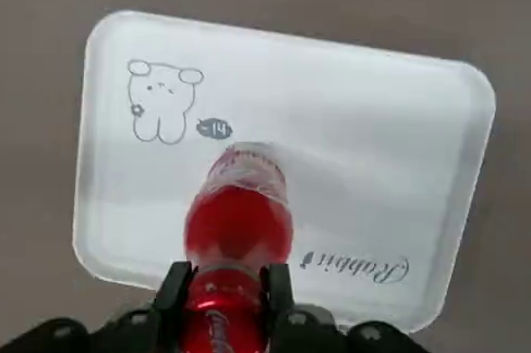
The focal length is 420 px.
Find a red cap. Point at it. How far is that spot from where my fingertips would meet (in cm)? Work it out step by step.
Where the fingertips would meet: pixel (231, 284), depth ≈ 15.6 cm
Red cap: pixel (224, 337), depth ≈ 12.5 cm
Ahead = object depth - fingertip depth = 12.5 - 15.6 = -3.1 cm
Right of the fingertips ≈ -0.1 cm
Down from the fingertips ≈ 0.6 cm
Total distance = √(ahead² + right² + down²) = √((-3.1)² + (-0.1)² + 0.6²) = 3.2 cm
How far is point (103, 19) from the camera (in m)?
0.322
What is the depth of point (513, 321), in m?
0.346
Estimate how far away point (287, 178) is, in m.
0.334
